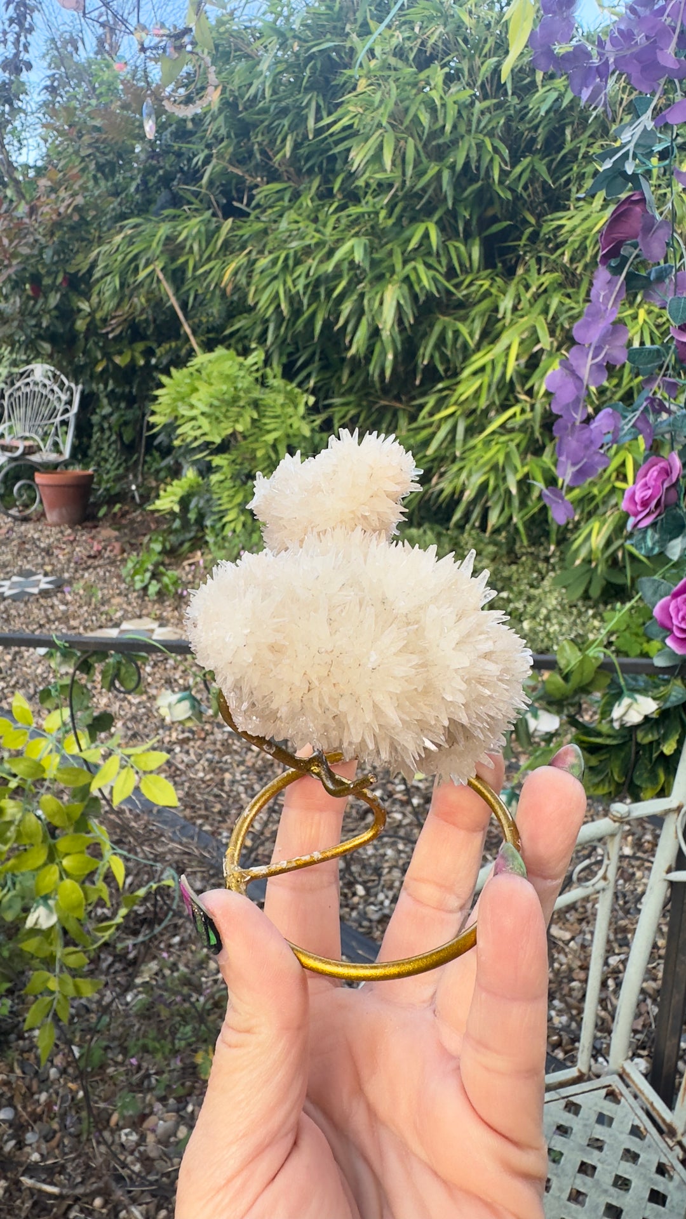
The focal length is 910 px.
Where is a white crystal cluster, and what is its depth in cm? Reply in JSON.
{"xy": [359, 623], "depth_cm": 20.3}
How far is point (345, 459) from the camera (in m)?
0.258
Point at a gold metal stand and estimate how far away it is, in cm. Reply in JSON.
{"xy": [338, 851], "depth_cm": 26.6}
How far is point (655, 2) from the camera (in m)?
0.332
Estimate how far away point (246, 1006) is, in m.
0.233
